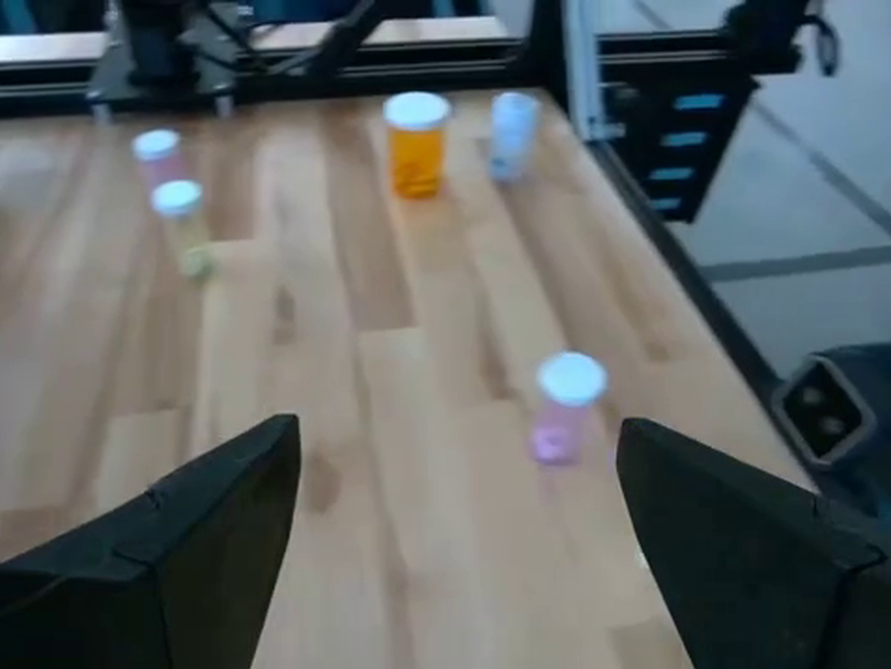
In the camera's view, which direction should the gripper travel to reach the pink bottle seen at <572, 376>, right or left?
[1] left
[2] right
2
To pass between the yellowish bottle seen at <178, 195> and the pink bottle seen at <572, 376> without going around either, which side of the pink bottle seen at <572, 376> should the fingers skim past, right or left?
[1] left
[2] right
1
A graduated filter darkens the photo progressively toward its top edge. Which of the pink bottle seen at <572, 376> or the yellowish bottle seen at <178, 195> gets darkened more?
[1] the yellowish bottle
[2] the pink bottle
1
